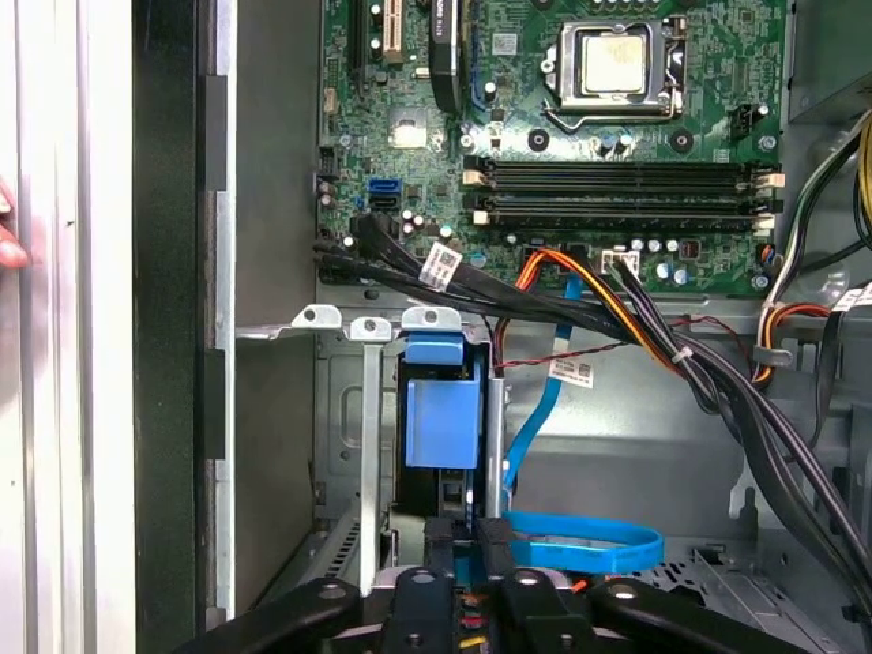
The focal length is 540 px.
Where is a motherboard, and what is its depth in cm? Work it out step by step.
Position in the image: (601, 130)
Edges: (320, 140), (779, 148)
Apparent size = √((779 − 320)² + (148 − 140)²) = 459 px
Physical size ≈ 24.6 cm
Depth = focal length × physical size ÷ apparent size = 540 × 24.6 ÷ 459 = 28.9 cm
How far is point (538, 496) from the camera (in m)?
0.318
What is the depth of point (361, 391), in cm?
31.8
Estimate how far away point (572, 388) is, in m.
0.314
